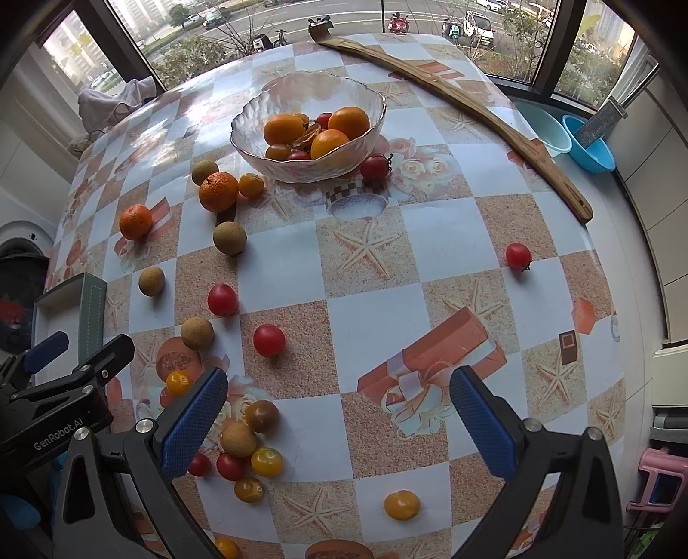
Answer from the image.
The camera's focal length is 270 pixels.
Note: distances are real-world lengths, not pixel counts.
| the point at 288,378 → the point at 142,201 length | 27 cm. |
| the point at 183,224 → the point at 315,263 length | 14 cm. |
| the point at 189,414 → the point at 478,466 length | 18 cm. |
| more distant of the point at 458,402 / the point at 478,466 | The point at 478,466. |
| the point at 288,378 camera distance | 17 cm. |
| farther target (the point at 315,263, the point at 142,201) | The point at 142,201. |
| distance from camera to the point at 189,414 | 7 cm. |
